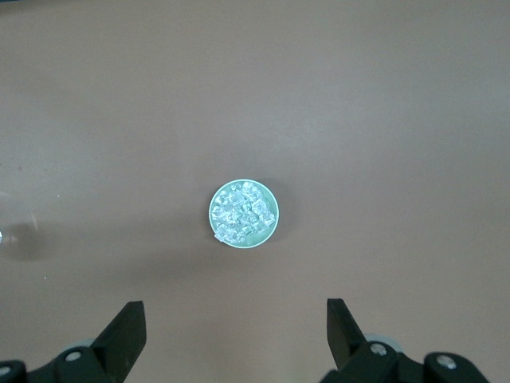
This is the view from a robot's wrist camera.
Is the green bowl at (256, 239) positioned less than 0.3 m from the arm's fingertips?
No
